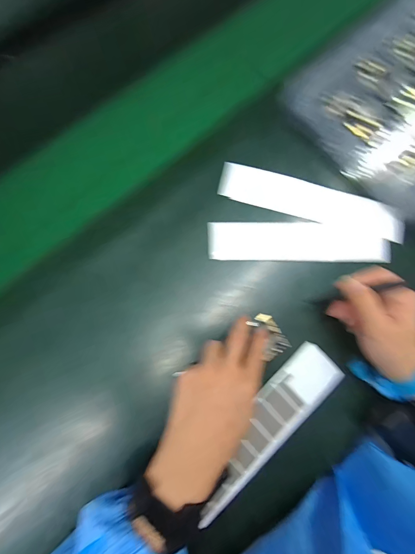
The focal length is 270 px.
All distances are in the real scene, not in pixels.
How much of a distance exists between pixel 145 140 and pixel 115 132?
0.155 feet

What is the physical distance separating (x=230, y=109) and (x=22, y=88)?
1.693 feet

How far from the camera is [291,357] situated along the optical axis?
1.039 feet

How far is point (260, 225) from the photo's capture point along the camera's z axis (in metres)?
0.354

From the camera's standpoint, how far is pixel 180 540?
0.268 meters

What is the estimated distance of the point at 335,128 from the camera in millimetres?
361

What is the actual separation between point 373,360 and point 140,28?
2.909 ft

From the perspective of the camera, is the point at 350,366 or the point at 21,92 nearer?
the point at 350,366

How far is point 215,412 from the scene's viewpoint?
23.2cm

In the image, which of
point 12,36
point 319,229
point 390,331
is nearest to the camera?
point 390,331

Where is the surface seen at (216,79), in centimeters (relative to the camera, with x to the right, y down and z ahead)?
(1.4, -29.6, 41.1)

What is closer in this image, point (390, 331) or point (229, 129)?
point (390, 331)

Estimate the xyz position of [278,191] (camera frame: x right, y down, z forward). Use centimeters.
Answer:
(9.3, -11.3, 36.0)

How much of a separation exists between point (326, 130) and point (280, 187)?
0.100 meters

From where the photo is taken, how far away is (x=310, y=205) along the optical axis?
0.361 metres

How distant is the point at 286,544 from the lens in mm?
231

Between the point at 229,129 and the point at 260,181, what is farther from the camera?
the point at 229,129

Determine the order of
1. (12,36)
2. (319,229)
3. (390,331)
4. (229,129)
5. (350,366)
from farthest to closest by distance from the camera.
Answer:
(12,36), (229,129), (319,229), (350,366), (390,331)

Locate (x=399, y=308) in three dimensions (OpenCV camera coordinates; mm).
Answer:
(186, 31, 266)

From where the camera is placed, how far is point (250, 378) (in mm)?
268

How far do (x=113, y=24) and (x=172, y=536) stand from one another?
98.1 cm

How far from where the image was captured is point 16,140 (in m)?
0.616

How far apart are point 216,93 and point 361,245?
0.303m
